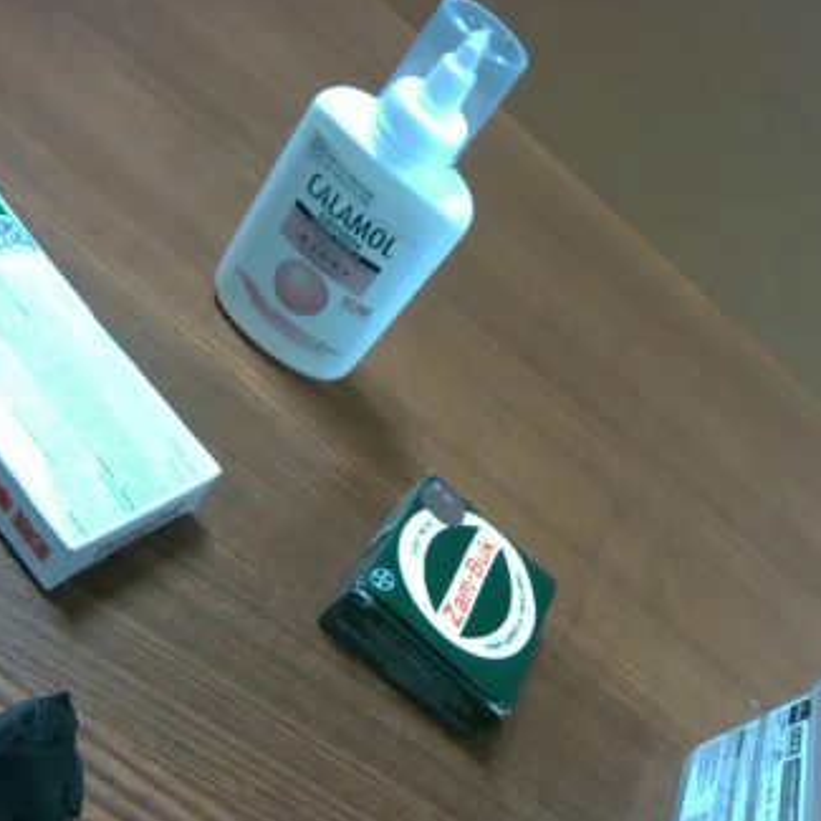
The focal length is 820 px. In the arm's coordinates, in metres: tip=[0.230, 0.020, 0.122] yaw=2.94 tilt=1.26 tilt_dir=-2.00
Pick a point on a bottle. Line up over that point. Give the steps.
Bottle: pixel (357, 221)
Spot straight below the gripper: below the picture
Gap right in the picture ≈ -0.001 m
Gap up in the picture ≈ 0.190 m
Picture right, in the arm's axes = (cos(yaw), sin(yaw)) = (cos(2.94), sin(2.94)) = (-0.980, 0.200)
Picture up, in the arm's axes = (-sin(yaw), cos(yaw)) = (-0.200, -0.980)
Move = gap right × picture right + gap up × picture up = -0.001 × (-0.980, 0.200) + 0.190 × (-0.200, -0.980) = (-0.037, -0.186) m
New position = tip + move = (0.230, 0.020) + (-0.037, -0.186) = (0.193, -0.166) m
Distance to move = √((-0.037)² + (-0.186)²) = 0.190 m
Lined up before moving (within 0.02 m)? 0.190 ≥ 0.02, so no
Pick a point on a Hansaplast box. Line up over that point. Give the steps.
Hansaplast box: pixel (440, 607)
Spot straight below the gripper: below the picture
Gap right in the picture ≈ 0.066 m
Gap up in the picture ≈ 0.094 m
Picture right, in the arm's axes = (cos(yaw), sin(yaw)) = (cos(2.94), sin(2.94)) = (-0.980, 0.200)
Picture up, in the arm's axes = (-sin(yaw), cos(yaw)) = (-0.200, -0.980)
Move = gap right × picture right + gap up × picture up = 0.066 × (-0.980, 0.200) + 0.094 × (-0.200, -0.980) = (-0.083, -0.079) m
New position = tip + move = (0.230, 0.020) + (-0.083, -0.079) = (0.147, -0.059) m
Distance to move = √((-0.083)² + (-0.079)²) = 0.115 m
Lined up before moving (within 0.02 m)? 0.115 ≥ 0.02, so no
